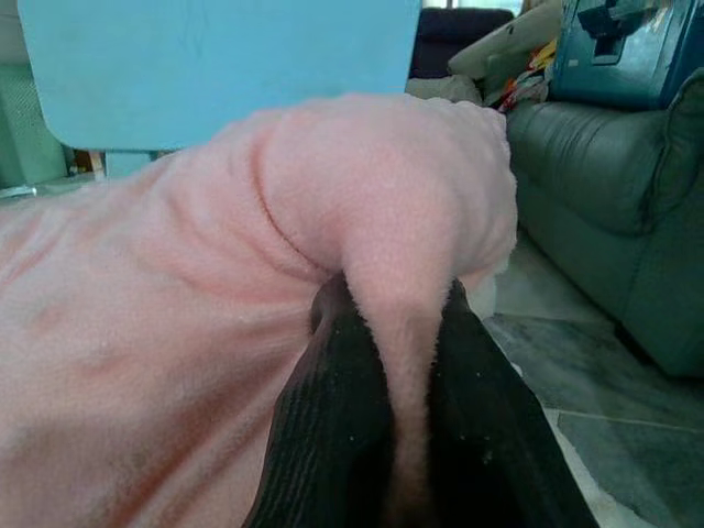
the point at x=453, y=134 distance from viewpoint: 10.1 centimeters
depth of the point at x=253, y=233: 10.5 centimeters
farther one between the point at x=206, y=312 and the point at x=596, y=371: The point at x=596, y=371
